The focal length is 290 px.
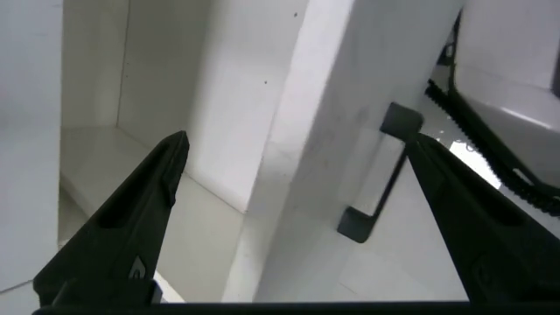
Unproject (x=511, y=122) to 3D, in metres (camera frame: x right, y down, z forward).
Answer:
(0.259, -0.046, 0.320)

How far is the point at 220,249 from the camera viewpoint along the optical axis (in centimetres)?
32.2

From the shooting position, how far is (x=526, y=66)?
1.006ft

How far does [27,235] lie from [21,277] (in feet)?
0.141

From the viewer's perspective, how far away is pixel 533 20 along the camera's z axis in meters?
0.297

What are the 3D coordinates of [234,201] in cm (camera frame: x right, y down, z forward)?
(-6.3, 5.3, 39.7)

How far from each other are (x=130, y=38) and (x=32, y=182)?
0.294 m

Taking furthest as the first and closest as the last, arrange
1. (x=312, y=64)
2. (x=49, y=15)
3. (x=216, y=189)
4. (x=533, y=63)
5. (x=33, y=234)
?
(x=216, y=189) → (x=533, y=63) → (x=33, y=234) → (x=49, y=15) → (x=312, y=64)

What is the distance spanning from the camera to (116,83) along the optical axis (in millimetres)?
473

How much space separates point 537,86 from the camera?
305 mm

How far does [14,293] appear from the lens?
0.251m

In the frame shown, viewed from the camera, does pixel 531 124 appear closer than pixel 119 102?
Yes

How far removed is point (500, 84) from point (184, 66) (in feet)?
1.302

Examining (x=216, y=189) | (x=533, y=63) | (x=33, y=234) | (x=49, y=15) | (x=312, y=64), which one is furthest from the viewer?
(x=216, y=189)

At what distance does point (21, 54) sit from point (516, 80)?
0.448 metres

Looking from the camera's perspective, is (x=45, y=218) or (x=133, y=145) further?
(x=133, y=145)

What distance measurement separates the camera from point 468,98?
1.107 feet

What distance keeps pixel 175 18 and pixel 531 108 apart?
448 mm

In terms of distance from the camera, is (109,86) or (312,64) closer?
(312,64)

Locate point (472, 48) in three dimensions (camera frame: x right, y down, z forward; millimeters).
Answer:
(222, -132, 328)

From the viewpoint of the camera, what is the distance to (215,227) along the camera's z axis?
0.353 m

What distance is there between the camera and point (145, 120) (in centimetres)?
45.8

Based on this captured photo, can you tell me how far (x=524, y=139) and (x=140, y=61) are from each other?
0.516 meters
